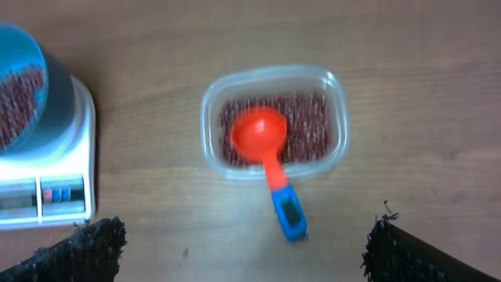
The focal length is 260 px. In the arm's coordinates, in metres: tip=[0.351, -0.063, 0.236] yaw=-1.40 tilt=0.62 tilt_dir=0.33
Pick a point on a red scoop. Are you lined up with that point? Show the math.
Red scoop: at (258, 135)
Spot straight below the gripper: (269, 199)
Offset right in the image ~ -0.012 m
Offset up in the image ~ 0.077 m
Image right, in the arm's axes = (cos(yaw), sin(yaw)) = (cos(-1.40), sin(-1.40)) = (0.170, -0.985)
Image up, in the arm's axes = (-sin(yaw), cos(yaw)) = (0.985, 0.170)
Move = offset right * image right + offset up * image up = -0.012 * (0.170, -0.985) + 0.077 * (0.985, 0.170) = (0.074, 0.025) m
Goal = tip + move = (0.351, -0.063) + (0.074, 0.025) = (0.425, -0.038) m
Length of the move = sqrt(0.074**2 + 0.025**2) = 0.078 m
Lined up (within 0.02 m)? 0.078 >= 0.02, so no
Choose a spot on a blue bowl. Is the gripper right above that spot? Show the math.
Blue bowl: at (21, 52)
Spot straight below the gripper: (269, 199)
Offset right in the image ~ -0.335 m
Offset up in the image ~ 0.193 m
Image right, in the arm's axes = (cos(yaw), sin(yaw)) = (cos(-1.40), sin(-1.40)) = (0.170, -0.985)
Image up, in the arm's axes = (-sin(yaw), cos(yaw)) = (0.985, 0.170)
Move = offset right * image right + offset up * image up = -0.335 * (0.170, -0.985) + 0.193 * (0.985, 0.170) = (0.133, 0.363) m
Goal = tip + move = (0.351, -0.063) + (0.133, 0.363) = (0.484, 0.300) m
Length of the move = sqrt(0.133**2 + 0.363**2) = 0.387 m
Lined up (within 0.02 m)? 0.387 >= 0.02, so no
